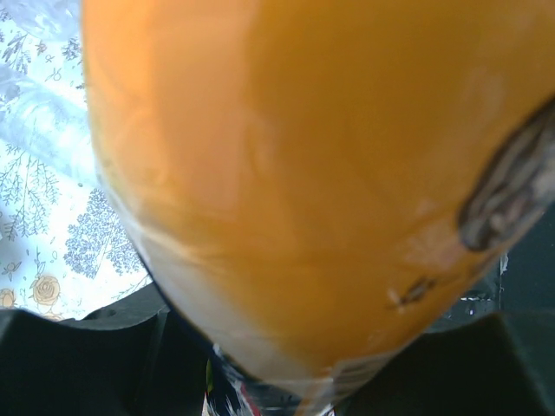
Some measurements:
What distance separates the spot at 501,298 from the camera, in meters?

~0.30 m.

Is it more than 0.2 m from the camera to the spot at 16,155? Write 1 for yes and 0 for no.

1

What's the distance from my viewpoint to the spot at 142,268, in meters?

~0.32 m.

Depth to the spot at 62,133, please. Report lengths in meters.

~0.35 m.

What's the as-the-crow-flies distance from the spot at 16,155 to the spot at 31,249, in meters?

~0.10 m.

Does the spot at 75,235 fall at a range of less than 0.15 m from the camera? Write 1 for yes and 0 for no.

0

